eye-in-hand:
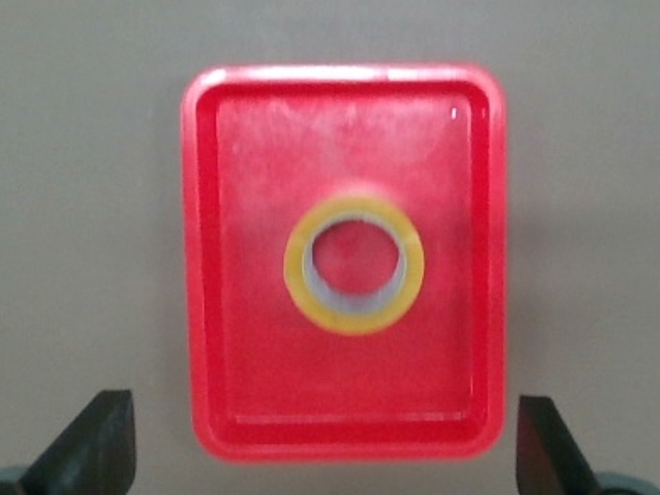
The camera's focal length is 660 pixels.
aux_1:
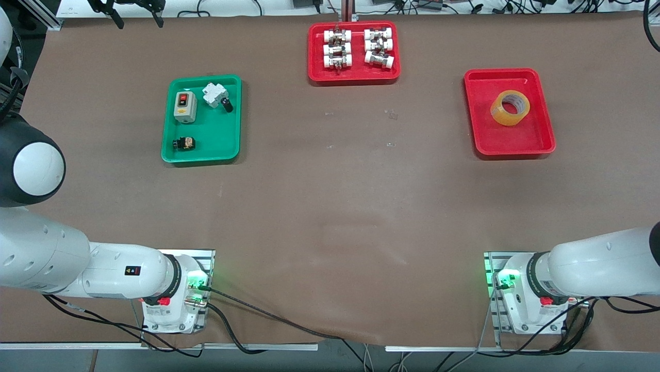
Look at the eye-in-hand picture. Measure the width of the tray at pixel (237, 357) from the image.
265 mm
